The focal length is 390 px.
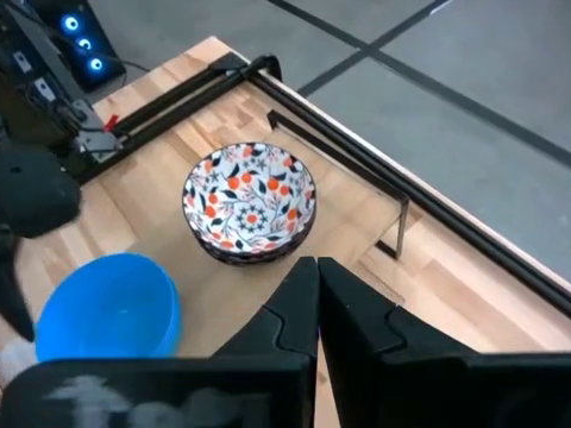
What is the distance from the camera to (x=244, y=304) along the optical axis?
1.258ft

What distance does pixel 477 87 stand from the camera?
1.94m

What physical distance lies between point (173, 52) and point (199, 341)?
2.39m

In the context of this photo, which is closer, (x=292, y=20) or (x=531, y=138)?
(x=531, y=138)

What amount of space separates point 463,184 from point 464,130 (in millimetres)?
320

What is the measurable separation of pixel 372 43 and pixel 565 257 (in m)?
1.50

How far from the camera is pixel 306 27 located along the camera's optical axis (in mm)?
2373

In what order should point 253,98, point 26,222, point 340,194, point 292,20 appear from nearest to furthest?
1. point 26,222
2. point 340,194
3. point 253,98
4. point 292,20

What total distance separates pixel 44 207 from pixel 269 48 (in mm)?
2291

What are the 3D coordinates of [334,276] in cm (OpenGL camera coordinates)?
(1.2, -1.5, -9.2)

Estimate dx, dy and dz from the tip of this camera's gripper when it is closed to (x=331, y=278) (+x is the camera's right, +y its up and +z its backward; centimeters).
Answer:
(0.0, 0.3, 1.9)

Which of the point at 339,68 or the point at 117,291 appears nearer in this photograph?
the point at 117,291

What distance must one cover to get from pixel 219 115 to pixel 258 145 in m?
0.40

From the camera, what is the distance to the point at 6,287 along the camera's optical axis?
0.26 m

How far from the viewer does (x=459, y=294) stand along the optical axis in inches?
20.15

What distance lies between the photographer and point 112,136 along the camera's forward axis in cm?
71.2

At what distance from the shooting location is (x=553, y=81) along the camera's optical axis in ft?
6.24

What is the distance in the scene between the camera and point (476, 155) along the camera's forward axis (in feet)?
5.61

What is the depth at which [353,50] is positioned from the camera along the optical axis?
219.9 centimetres

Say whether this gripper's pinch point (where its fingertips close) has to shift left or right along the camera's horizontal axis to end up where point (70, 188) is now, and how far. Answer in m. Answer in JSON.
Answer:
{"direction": "left", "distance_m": 0.149}

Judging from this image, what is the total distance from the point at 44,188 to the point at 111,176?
490 millimetres

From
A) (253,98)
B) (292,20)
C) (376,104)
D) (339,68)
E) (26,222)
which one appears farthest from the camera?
(292,20)

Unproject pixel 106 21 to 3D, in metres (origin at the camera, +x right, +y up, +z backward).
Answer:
(-1.252, 1.344, -2.686)

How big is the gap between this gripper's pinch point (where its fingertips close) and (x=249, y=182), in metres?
0.30

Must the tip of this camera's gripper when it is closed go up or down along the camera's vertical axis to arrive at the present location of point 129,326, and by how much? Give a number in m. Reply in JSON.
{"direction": "down", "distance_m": 0.087}

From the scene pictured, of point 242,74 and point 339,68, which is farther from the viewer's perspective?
point 339,68

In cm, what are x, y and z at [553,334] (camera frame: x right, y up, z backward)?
(33.1, -14.9, -47.2)
